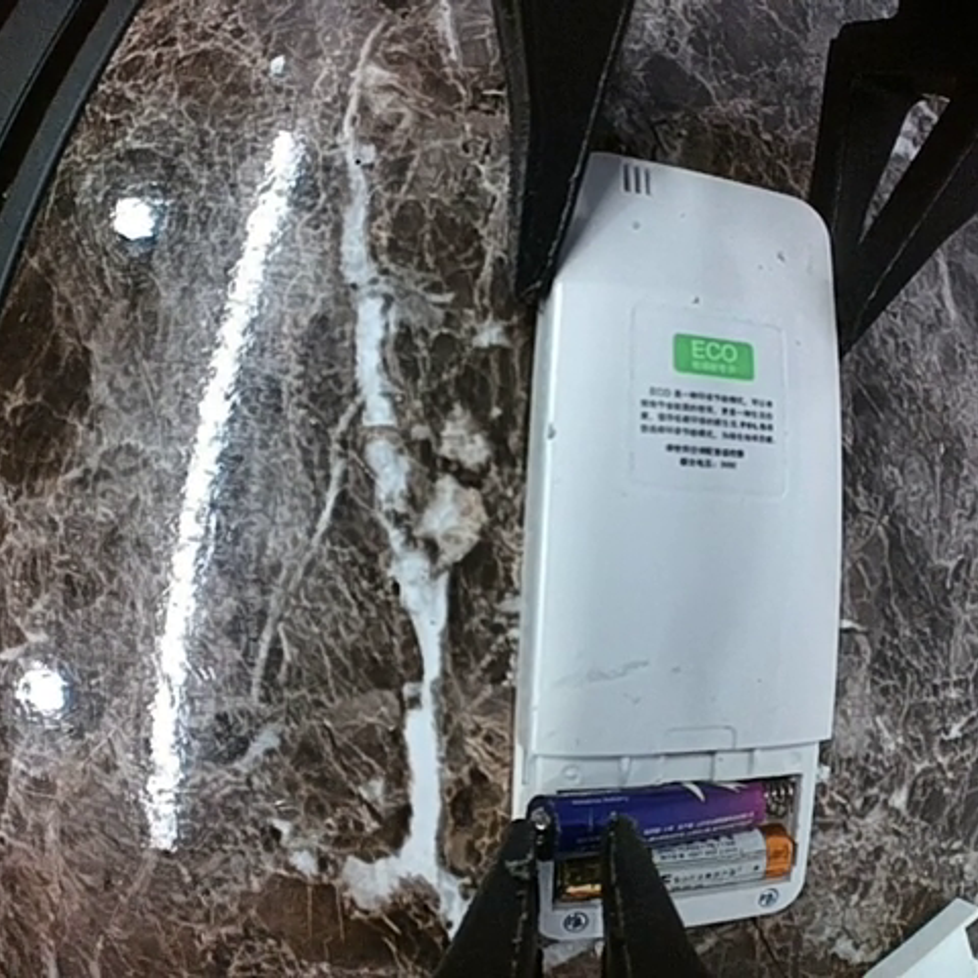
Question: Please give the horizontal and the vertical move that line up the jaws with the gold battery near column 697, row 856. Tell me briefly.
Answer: About 0.8 inches right and 0.5 inches down.

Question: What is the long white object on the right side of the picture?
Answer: It looks like a white remote control lying face down.

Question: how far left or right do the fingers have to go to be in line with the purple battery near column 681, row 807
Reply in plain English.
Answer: Roughly 0.7 inches right for the purple battery near column 681, row 807.

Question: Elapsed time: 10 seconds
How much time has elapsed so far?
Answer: So far, 10 seconds have elapsed.

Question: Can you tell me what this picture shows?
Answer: Black gripper fingers reach toward two batteries in the open compartment of a white remote control lying on a brown marbled surface with white veins.

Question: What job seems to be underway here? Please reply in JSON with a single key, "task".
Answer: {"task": "inserting or removing batteries in a remote control"}

